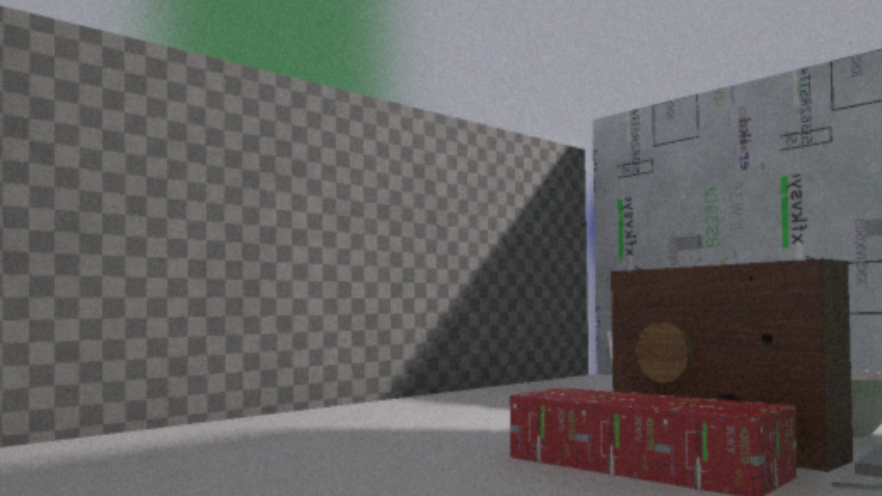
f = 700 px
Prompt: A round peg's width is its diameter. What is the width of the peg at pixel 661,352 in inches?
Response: 2

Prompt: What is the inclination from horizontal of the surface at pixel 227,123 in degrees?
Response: 90

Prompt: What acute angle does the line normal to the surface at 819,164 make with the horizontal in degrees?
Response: 0

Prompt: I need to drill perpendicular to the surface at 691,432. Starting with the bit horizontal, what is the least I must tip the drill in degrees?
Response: 0

